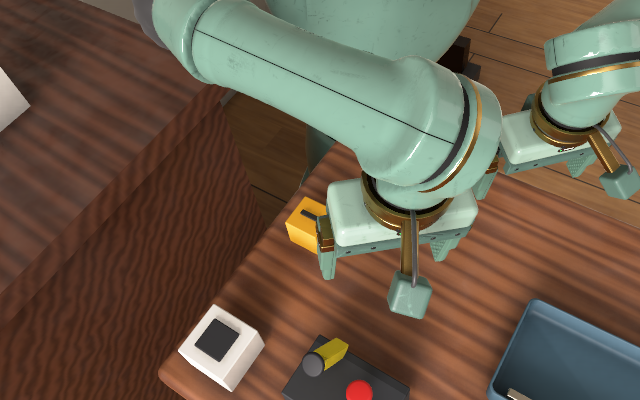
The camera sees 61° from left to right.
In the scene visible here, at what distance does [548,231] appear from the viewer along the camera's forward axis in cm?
74.1

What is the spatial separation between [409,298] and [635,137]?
1.741 metres

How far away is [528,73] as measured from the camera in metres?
1.992

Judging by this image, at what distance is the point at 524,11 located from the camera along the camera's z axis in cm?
218.1

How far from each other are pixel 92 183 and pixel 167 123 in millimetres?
102

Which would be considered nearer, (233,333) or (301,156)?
(233,333)

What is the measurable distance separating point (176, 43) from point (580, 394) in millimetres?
564

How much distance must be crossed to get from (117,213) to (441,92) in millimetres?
443

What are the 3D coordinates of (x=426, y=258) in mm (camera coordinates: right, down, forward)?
(143, 79, 738)

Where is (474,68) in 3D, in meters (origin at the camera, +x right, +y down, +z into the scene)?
(0.550, -0.468, 1.953)

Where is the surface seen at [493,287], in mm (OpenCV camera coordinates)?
(223, 113, 705)

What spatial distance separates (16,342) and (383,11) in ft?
2.217

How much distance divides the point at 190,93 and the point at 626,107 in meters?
1.719

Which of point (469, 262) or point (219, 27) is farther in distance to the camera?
point (469, 262)

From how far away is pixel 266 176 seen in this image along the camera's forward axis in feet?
6.099

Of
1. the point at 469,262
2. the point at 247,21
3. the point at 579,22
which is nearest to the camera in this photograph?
the point at 247,21

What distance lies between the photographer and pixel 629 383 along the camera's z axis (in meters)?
0.620

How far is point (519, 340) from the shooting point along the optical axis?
0.660 meters

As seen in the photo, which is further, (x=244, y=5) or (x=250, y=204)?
(x=250, y=204)

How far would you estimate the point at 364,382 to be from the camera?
0.577 metres

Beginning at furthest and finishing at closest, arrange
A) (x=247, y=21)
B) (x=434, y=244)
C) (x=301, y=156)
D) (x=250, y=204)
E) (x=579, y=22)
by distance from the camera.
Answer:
(x=579, y=22) > (x=301, y=156) > (x=250, y=204) > (x=434, y=244) > (x=247, y=21)

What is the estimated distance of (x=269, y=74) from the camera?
0.380 meters

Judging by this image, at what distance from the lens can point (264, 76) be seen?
1.260ft
